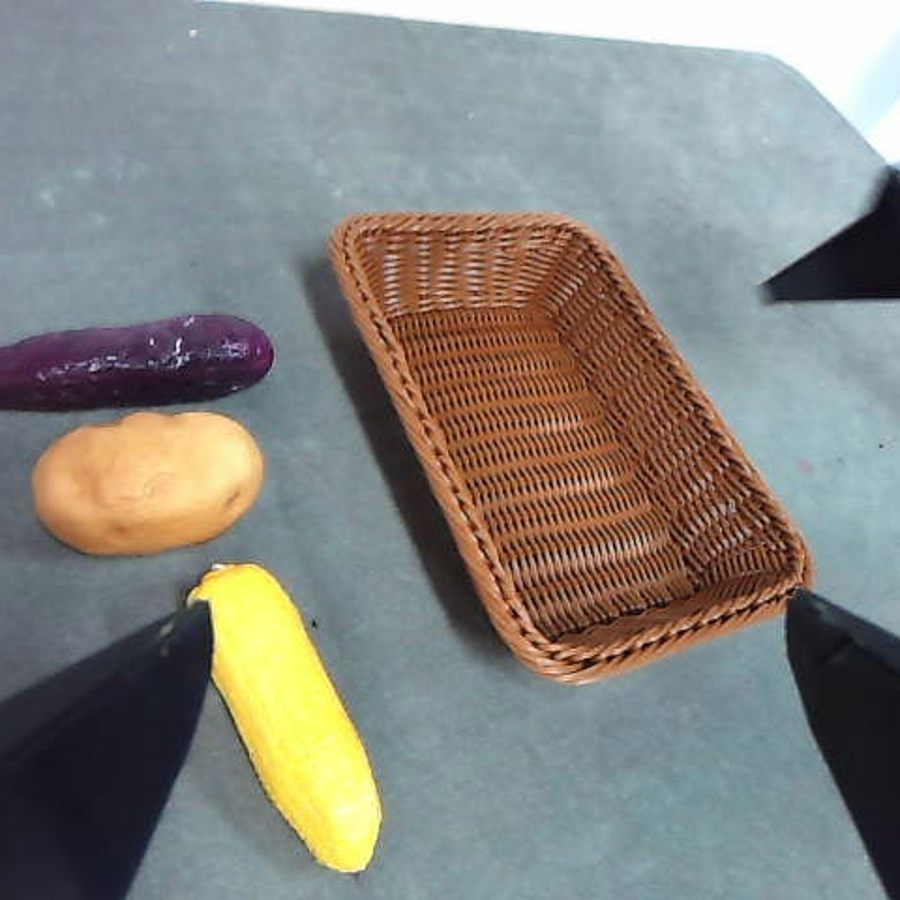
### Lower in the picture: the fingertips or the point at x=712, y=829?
In the picture, the point at x=712, y=829 appears lower than the fingertips.

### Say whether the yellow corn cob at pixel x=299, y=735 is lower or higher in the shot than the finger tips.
The yellow corn cob at pixel x=299, y=735 is lower in the shot.

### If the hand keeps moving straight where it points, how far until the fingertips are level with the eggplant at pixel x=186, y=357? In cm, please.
30.2 cm forward.

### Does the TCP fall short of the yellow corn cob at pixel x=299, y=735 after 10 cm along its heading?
Yes

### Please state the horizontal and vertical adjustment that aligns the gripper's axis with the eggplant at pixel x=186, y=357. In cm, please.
Move the gripper 15.8 cm left and 3.3 cm down.

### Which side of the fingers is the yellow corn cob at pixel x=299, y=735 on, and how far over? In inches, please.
Should be 3.1 in left.

